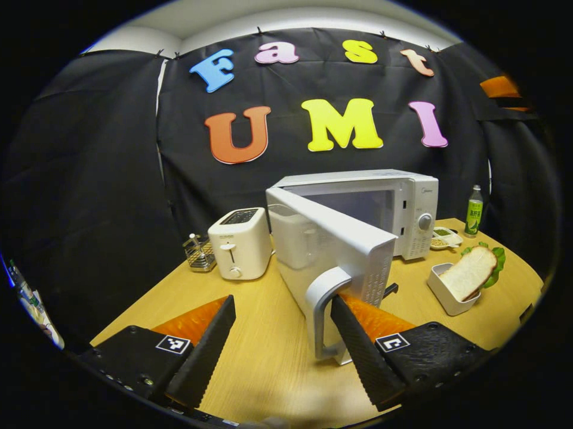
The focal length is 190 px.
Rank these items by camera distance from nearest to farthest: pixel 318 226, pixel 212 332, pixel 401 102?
pixel 212 332 < pixel 318 226 < pixel 401 102

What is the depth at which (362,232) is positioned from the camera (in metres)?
0.14

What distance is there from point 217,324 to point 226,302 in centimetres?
2.8

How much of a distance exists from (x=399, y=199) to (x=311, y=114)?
58.1 cm

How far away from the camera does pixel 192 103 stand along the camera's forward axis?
2.277 feet

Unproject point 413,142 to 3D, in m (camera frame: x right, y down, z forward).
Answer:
(0.596, -0.391, 0.692)

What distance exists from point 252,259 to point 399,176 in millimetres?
418

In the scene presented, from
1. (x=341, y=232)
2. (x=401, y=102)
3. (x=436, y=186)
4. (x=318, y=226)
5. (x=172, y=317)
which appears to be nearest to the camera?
(x=341, y=232)

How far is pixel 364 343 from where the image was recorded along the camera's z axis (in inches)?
2.80

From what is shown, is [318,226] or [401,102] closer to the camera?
[318,226]

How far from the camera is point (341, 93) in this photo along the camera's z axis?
68.3cm

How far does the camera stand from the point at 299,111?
28.47 inches

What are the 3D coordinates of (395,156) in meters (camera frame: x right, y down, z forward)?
(0.495, -0.302, 0.730)

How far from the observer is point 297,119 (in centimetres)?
73.5

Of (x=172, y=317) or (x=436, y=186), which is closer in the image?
(x=172, y=317)

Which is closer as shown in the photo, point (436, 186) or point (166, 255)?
point (436, 186)

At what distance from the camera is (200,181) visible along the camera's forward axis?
2.585 ft

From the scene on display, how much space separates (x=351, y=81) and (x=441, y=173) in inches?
26.29

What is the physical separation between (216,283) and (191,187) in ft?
1.85

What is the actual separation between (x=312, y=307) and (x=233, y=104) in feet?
3.01

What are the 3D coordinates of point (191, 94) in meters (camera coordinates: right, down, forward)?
(-0.471, -0.683, 0.680)

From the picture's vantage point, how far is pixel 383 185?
0.39 metres

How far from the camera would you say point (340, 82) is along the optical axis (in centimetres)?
66.3
